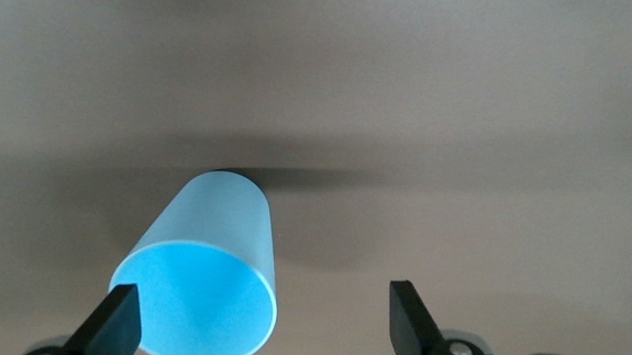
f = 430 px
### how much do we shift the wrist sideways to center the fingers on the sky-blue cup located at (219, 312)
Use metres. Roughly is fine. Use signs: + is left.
0.03

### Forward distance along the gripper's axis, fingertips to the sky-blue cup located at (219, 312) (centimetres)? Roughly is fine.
6

